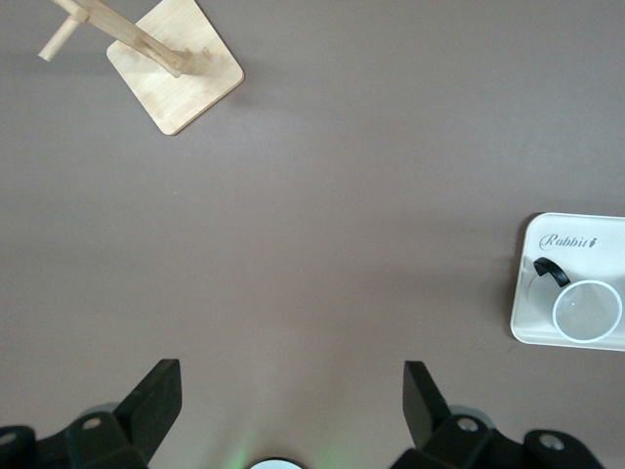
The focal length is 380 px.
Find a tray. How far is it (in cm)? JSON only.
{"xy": [584, 244], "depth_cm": 60.2}
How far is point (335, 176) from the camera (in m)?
0.60
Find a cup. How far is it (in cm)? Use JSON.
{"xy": [584, 307], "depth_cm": 60.4}
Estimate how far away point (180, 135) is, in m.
0.61
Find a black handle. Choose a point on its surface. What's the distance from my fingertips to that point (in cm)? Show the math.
Where the fingertips would meet: at (291, 381), depth ~ 16.4 cm
Black handle: at (543, 266), depth ~ 56.4 cm
Ahead = object depth - fingertip depth = 56.4 - 16.4 = 40.0 cm
Right of the fingertips ~ 35.2 cm
Down from the fingertips ~ -2.1 cm
Total distance = sqrt(ahead**2 + right**2 + down**2) = sqrt(40.0**2 + 35.2**2 + (-2.1)**2) = 53.3 cm
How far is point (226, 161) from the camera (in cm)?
61.0
